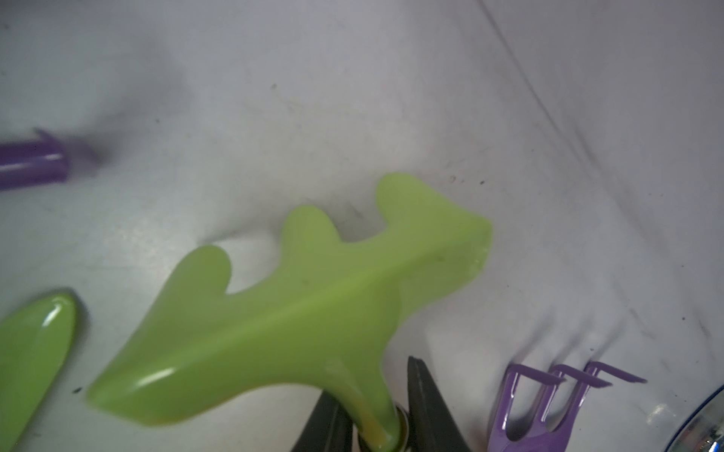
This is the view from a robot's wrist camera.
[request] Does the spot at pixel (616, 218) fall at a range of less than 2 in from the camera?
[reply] No.
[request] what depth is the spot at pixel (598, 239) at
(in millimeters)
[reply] Somewhere near 121 mm.
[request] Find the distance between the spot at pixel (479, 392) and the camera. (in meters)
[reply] Roughly 0.134 m.
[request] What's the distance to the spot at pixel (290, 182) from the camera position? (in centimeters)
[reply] Looks like 7.5 cm.
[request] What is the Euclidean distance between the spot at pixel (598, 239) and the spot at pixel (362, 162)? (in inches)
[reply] Close to 4.8 in.
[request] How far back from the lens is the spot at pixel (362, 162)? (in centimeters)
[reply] I'd estimate 7.9 cm.
